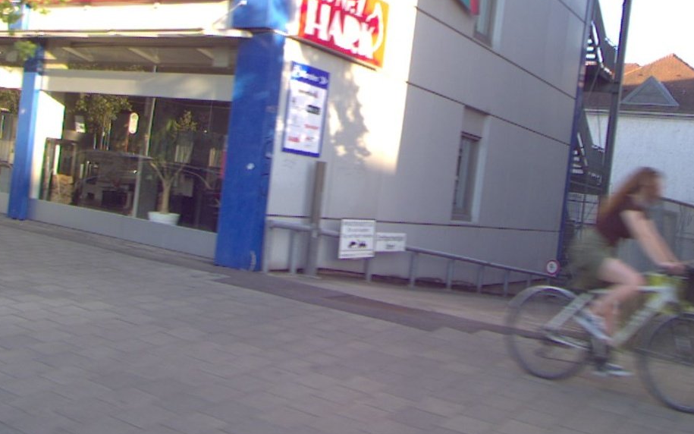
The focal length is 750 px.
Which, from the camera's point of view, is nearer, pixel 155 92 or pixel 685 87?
pixel 155 92

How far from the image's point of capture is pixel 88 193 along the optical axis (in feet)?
72.8

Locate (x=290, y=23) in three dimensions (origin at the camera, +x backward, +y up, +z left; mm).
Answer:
(-9934, 2473, 754)

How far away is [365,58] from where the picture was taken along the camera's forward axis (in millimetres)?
11296

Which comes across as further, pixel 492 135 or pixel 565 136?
pixel 565 136

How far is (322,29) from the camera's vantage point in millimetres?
10349

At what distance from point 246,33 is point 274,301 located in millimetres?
3682

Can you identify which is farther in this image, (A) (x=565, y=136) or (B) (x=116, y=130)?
(B) (x=116, y=130)

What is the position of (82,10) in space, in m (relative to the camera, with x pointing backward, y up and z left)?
(-11.83, 3.14, 4.17)

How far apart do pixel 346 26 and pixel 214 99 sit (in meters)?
2.15

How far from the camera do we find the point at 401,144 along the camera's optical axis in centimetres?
1285

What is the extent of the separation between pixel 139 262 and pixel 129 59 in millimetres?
4906

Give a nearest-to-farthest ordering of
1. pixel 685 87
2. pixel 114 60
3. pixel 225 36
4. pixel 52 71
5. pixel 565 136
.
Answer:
pixel 225 36
pixel 52 71
pixel 114 60
pixel 565 136
pixel 685 87

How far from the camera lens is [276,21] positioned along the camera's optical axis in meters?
9.69

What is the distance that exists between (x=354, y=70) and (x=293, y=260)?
3.02 meters

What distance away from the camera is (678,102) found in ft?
170

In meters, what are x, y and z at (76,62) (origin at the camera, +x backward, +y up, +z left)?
(-14.91, 2.96, 5.36)

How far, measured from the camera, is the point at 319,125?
35.4 feet

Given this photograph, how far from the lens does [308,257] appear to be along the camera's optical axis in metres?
10.7

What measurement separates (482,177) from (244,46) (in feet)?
24.5

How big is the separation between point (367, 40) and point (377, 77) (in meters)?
0.77

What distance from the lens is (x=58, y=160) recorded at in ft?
44.0

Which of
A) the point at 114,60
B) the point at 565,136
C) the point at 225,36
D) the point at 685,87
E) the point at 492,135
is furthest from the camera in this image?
the point at 685,87
